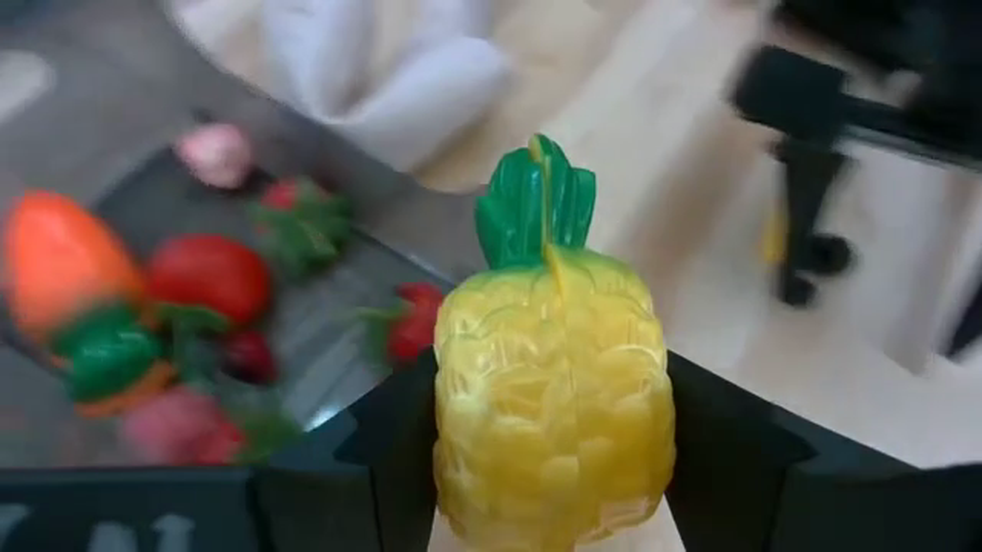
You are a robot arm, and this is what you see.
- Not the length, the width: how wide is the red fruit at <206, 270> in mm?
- Approx. 28 millimeters
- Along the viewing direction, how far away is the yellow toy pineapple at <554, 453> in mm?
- Approx. 75 millimeters
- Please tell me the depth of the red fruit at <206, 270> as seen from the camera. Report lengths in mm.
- Approx. 184 millimeters
